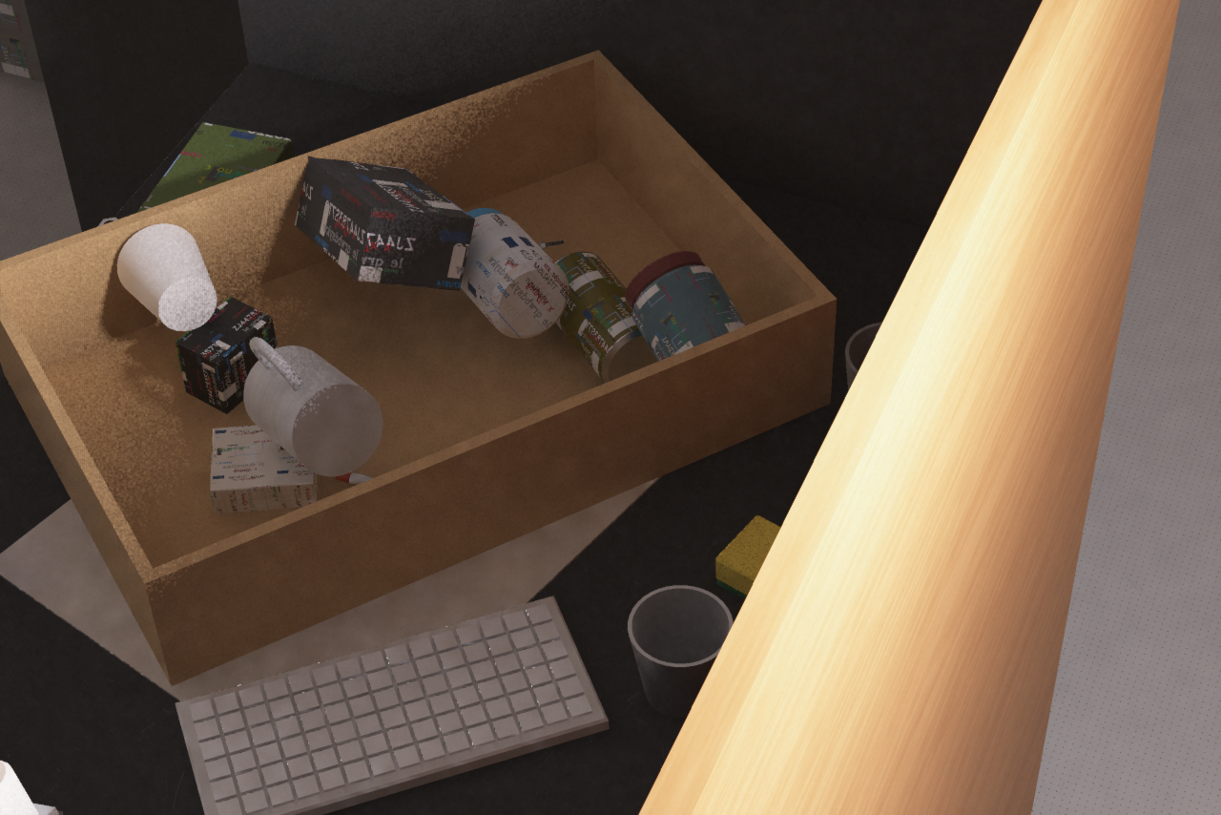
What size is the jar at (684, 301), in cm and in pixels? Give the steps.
Real span: about 7.7 cm
Edge pixels: (639, 329), (719, 281)
Span in pixels = sqrt((719 - 639)^2 + (329 - 281)^2) = 93 px
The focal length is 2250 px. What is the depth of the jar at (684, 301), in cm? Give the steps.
Distance = focal length * real span / span in pixels = 2250 * 7.7 / 93 = 186.3 cm
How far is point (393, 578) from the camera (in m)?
1.775
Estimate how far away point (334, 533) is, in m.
1.708
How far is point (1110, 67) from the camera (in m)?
1.540
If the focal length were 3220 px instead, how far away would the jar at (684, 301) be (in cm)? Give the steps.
Distance = focal length * real span / span in pixels = 3220 * 7.7 / 93 = 266.6 cm
